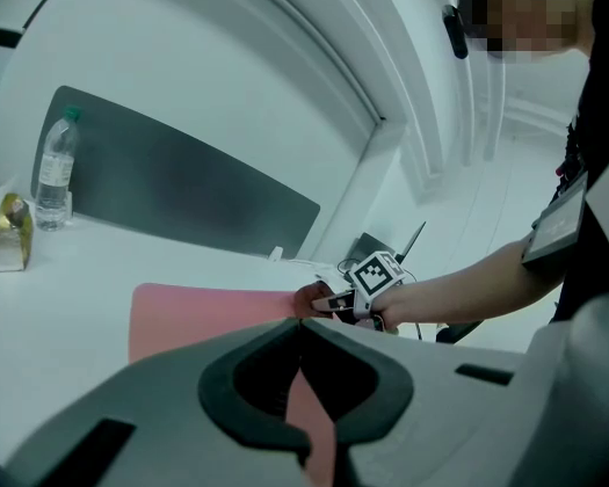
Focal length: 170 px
Query: The spot at x=171, y=302 is how far from the camera?
Result: approx. 22.5 cm
Query: which one closer to camera, the spot at x=375, y=86 or the spot at x=169, y=225?
Result: the spot at x=169, y=225
Query: the depth at the spot at x=347, y=198?
Result: approx. 110.1 cm
Query: How far is the spot at x=369, y=157 from me, looking through this camera?
Result: approx. 105.1 cm
Query: Give me the range from the camera to the spot at x=188, y=247.
Result: approx. 39.4 cm
